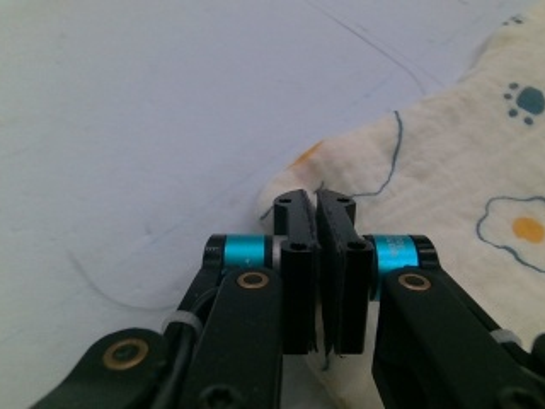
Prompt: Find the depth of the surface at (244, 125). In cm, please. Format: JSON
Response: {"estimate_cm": 14.1}

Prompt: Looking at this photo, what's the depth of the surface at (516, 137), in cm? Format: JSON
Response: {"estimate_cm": 12.2}

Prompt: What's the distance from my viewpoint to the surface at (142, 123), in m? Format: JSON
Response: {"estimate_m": 0.142}

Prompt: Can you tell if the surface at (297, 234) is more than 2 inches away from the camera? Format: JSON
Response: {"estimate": true}

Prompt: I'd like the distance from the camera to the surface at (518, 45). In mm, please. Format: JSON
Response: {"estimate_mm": 161}

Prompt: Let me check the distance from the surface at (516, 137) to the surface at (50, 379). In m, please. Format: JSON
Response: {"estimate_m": 0.158}

